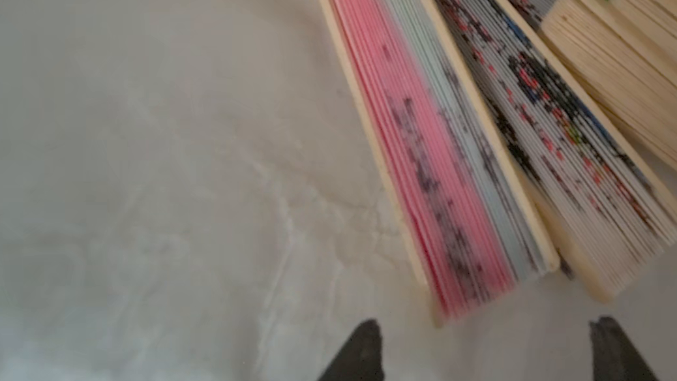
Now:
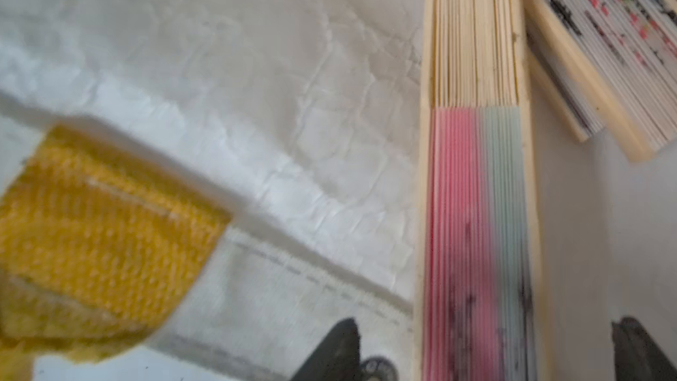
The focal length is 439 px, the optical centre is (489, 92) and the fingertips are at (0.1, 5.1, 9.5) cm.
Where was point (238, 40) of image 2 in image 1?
[186, 261]
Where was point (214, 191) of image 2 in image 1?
out of view
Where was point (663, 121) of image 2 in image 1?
[620, 266]
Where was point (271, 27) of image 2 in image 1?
[225, 232]
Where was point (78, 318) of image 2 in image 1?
out of view
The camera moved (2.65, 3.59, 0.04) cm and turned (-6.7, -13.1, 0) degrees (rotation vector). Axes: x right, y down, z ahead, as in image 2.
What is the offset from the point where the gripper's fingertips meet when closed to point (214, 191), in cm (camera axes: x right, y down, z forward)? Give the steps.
Same point in image 1: out of view, so can't triangulate
Estimated depth ≈ 10.7 cm
Right of the camera = (x - centre x) × depth / focal length = (214 - 489) × 10.7 / 439 = -6.7 cm
Down from the camera = (y - centre y) × depth / focal length = (191 - 92) × 10.7 / 439 = 2.4 cm
From the fingertips = (right, down, depth) - fingertips = (-6.7, 2.4, 10.7) - (0.1, 5.1, 9.5) = (-6.8, -2.7, 1.2) cm
Between the fingers? no
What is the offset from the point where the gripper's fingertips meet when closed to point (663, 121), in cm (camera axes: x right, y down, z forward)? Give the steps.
Same point in image 1: (620, 266)
Lens distortion: small, but non-square pixels can throw off triangulation
Estimated depth ≈ 13.6 cm
Right of the camera = (x - centre x) × depth / focal length = (663 - 489) × 13.6 / 439 = 5.4 cm
Down from the camera = (y - centre y) × depth / focal length = (121 - 92) × 13.6 / 439 = 0.9 cm
From the fingertips = (right, down, depth) - fingertips = (5.4, 0.9, 13.6) - (0.1, 5.1, 9.5) = (5.3, -4.2, 4.1) cm
Between the fingers? no
